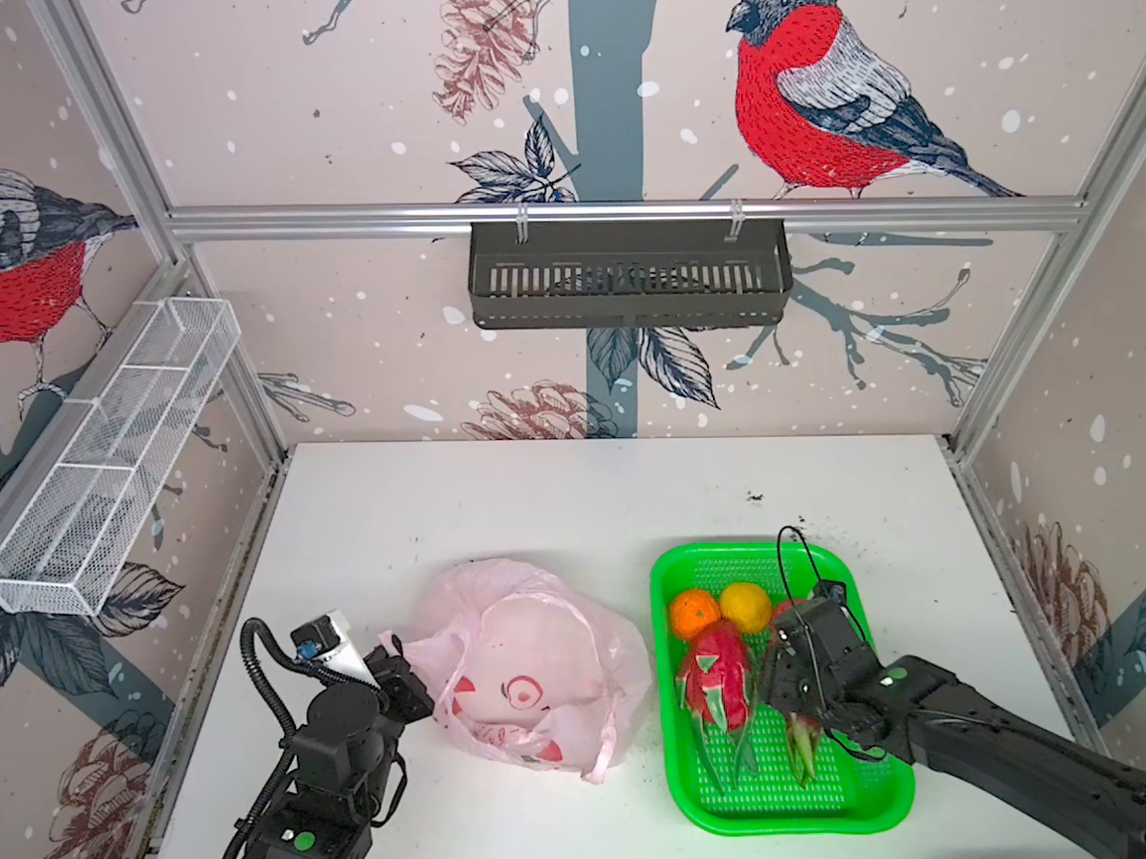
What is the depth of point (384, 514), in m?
1.15
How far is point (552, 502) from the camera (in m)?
1.17
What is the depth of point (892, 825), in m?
0.75
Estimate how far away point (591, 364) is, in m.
1.18
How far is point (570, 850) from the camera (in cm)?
82.6
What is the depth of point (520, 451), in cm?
126.7
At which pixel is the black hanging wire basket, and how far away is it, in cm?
(733, 270), 97.4 cm
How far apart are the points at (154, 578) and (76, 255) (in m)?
0.41
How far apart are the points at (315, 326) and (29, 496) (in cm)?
50.9
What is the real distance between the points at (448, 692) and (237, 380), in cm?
69.6
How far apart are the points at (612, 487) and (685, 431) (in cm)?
18.4
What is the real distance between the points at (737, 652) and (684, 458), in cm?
43.8
